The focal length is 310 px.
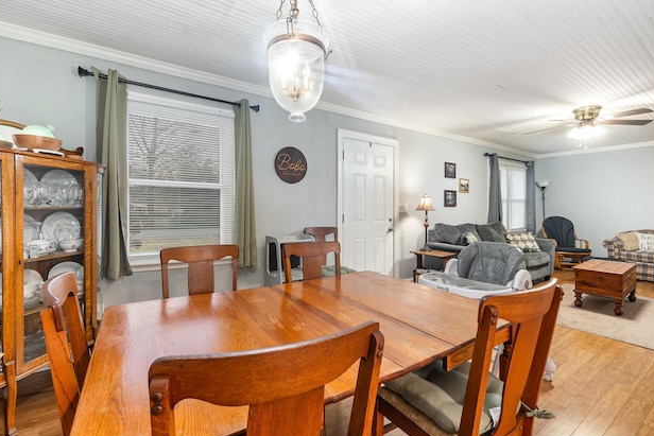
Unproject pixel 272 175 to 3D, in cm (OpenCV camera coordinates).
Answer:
(-62, -48, 354)

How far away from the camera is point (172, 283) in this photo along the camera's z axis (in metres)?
3.00

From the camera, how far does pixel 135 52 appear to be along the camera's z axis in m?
2.67

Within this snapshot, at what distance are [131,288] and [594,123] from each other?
18.0 ft

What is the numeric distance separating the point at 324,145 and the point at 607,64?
2.83m

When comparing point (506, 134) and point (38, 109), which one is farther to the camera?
point (506, 134)

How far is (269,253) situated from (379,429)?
7.35ft

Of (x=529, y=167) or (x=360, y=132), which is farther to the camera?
(x=529, y=167)

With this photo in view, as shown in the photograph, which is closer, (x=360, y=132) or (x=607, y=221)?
(x=360, y=132)

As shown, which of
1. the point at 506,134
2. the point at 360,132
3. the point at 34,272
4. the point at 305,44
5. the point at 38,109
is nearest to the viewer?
the point at 305,44

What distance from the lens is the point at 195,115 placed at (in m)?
3.07

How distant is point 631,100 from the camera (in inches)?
146

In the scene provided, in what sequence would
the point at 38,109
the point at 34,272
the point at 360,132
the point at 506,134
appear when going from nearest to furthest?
the point at 34,272
the point at 38,109
the point at 360,132
the point at 506,134

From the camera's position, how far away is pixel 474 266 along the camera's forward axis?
2.82m

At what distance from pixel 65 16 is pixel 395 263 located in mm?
4422

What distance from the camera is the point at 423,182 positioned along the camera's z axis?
5.16 m

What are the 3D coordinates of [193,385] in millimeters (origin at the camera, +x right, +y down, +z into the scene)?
(-208, 262, 487)

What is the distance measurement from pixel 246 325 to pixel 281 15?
1.98 metres

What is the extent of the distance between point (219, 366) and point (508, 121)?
17.7 ft

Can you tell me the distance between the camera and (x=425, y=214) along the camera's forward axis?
516 centimetres

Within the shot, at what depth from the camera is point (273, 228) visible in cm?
356

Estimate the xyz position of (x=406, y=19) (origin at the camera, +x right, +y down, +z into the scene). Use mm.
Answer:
(548, -1378, 2174)

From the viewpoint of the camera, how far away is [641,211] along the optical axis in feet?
19.7
